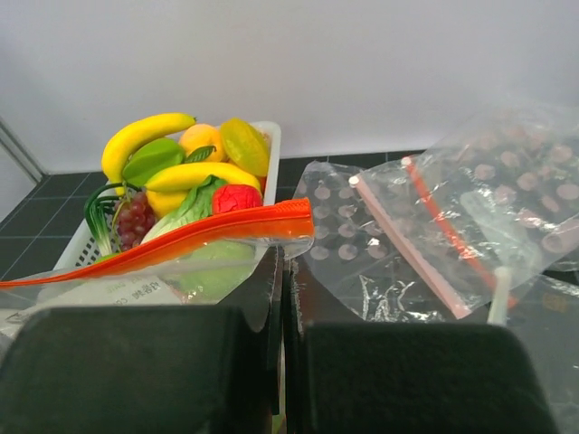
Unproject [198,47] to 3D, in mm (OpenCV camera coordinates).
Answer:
(-150, -275, 572)

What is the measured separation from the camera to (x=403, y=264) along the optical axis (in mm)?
446

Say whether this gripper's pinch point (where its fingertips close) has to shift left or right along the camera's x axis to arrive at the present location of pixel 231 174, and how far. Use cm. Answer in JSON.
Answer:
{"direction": "left", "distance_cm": 8.2}

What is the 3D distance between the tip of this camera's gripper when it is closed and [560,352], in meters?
0.352

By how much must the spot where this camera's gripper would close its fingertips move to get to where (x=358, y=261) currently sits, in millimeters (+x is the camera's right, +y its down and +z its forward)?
(94, 42, 325)

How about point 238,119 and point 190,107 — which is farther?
point 190,107

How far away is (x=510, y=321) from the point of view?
0.372 m

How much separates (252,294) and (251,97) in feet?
1.897

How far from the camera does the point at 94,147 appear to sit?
75.7 cm

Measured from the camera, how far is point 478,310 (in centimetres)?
39.0

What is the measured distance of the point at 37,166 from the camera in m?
0.813

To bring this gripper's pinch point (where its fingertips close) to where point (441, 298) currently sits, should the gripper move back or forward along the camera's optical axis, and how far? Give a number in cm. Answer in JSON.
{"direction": "forward", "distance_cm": 22.5}

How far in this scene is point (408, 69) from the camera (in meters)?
0.550

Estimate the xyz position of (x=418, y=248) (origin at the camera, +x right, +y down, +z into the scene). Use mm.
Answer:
(155, 38, 429)

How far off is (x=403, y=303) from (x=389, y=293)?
0.019 meters

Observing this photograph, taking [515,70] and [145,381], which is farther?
[515,70]

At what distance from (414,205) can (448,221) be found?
5.0cm

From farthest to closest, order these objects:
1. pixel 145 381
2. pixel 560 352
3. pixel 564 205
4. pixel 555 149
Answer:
pixel 555 149, pixel 564 205, pixel 560 352, pixel 145 381

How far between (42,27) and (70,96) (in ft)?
0.401

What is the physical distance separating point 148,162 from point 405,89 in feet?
1.364

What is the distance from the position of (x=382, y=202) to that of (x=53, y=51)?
617 mm

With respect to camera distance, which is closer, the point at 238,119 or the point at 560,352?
the point at 560,352

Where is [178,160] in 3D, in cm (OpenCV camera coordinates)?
(-16.1, -8.1, 50.8)

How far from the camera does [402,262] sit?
0.450m

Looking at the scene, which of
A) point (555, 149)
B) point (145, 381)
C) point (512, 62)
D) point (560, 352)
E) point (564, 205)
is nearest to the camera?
point (145, 381)

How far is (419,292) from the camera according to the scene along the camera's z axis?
41.1cm

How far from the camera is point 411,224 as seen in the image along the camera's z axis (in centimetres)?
46.7
